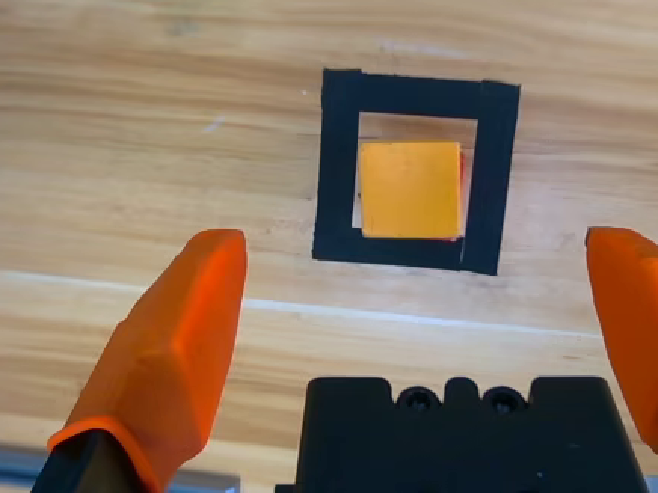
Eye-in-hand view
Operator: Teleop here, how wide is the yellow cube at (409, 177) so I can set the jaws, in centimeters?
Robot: about 4.0cm
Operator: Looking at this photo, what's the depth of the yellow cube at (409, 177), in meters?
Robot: about 0.237m
